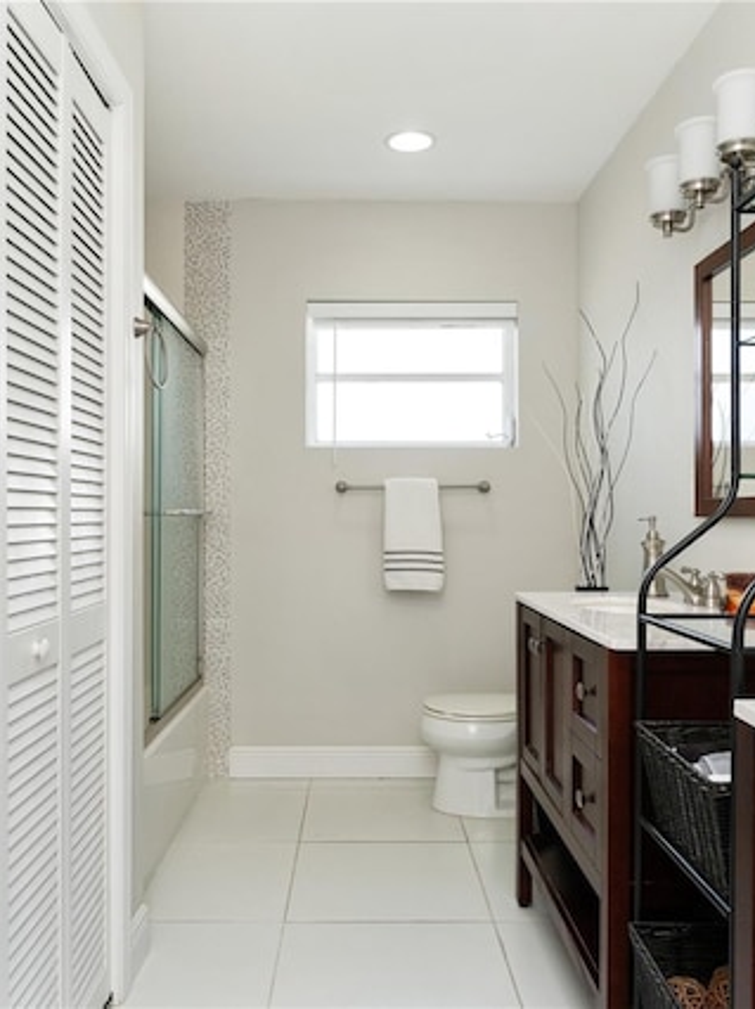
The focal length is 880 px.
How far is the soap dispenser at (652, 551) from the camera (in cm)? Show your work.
Edge pixels: (649, 516), (656, 598)
Actual size ≈ 23.9 cm
Size in pixels = √((656 − 649)² + (598 − 516)²) = 82 px
Distance = focal length × actual size / size in pixels = 880 × 23.9 / 82 = 256.5 cm
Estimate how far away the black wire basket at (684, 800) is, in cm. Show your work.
Edge pixels: (724, 723), (723, 900)
Actual size ≈ 27.5 cm
Size in pixels = √((724 − 723)² + (900 − 723)²) = 177 px
Distance = focal length × actual size / size in pixels = 880 × 27.5 / 177 = 136.7 cm
